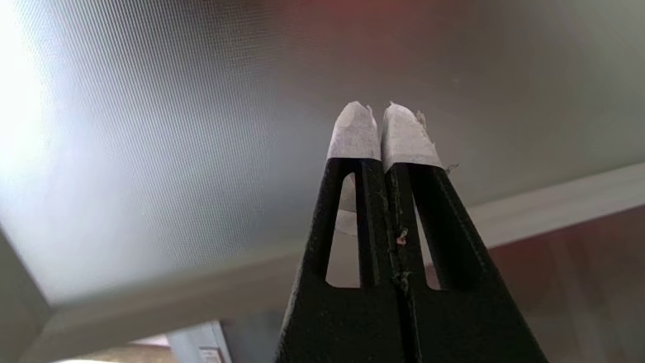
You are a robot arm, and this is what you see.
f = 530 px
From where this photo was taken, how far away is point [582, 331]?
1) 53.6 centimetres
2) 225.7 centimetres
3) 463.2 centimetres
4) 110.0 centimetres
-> 1
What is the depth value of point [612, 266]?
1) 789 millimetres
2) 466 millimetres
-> 2
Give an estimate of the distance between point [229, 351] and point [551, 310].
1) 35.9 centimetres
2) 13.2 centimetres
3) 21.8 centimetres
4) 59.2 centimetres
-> 1
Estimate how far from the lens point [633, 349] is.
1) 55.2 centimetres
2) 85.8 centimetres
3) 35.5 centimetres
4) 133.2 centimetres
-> 1
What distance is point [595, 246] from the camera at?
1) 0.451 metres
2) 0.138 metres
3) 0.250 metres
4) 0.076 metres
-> 1
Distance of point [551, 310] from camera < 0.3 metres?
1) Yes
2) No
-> 2
